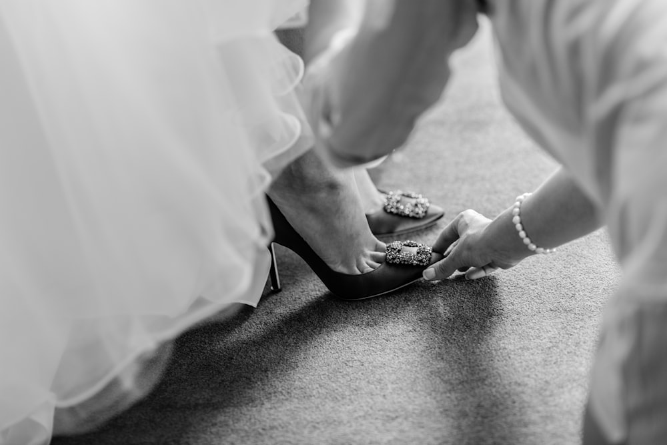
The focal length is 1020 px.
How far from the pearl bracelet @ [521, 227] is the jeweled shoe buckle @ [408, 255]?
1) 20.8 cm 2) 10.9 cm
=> 1)
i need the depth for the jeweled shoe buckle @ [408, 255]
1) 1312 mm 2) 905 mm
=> 1)
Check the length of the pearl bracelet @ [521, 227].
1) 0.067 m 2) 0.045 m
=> 1)
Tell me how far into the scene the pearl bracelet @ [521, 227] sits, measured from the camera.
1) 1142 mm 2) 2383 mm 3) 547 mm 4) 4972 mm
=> 1)
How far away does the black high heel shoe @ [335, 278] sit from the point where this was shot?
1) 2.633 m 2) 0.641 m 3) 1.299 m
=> 3)
